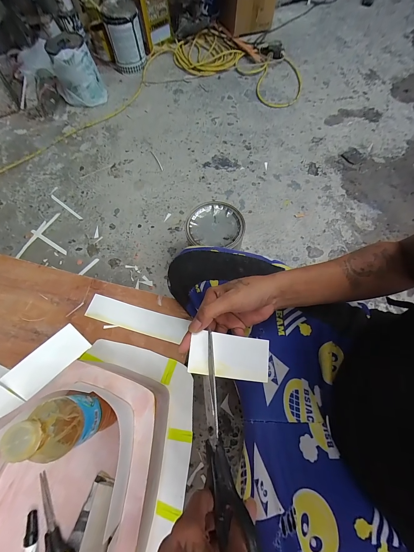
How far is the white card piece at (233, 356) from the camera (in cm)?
30.3
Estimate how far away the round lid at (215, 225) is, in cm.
65.5
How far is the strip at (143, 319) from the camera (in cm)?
52.2
